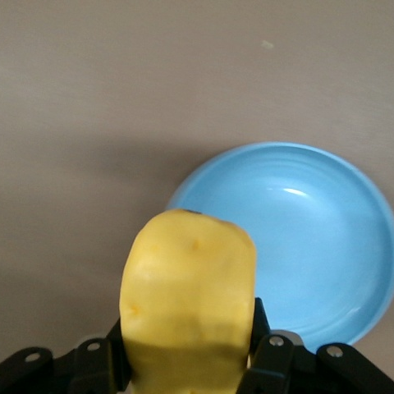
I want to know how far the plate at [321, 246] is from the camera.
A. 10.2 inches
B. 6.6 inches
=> A
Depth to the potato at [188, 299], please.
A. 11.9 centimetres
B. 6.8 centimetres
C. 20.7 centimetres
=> A
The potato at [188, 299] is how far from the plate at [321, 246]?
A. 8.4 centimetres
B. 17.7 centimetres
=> B
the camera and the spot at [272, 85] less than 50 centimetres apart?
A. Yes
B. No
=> A
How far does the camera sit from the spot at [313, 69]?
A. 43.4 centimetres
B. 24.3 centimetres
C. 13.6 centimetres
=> B
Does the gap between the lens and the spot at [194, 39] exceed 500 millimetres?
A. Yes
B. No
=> B
